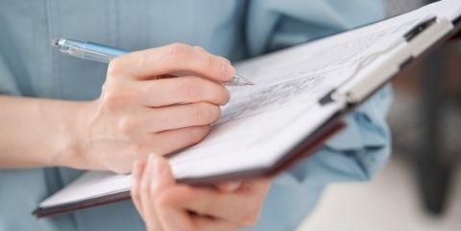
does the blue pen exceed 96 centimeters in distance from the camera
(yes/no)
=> No.
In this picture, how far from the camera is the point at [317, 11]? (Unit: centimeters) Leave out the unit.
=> 70.2
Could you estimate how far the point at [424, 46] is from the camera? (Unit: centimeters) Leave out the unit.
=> 54.1
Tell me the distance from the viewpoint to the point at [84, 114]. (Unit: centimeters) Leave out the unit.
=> 62.3
